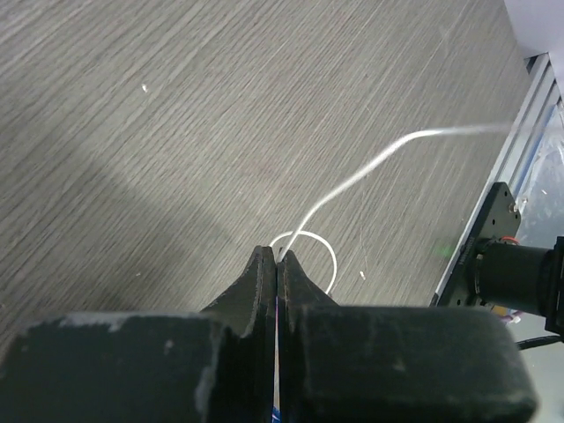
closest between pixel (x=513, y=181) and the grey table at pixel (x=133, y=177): The grey table at pixel (x=133, y=177)
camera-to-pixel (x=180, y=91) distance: 17.8 cm
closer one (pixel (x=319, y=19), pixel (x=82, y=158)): Pixel (x=82, y=158)
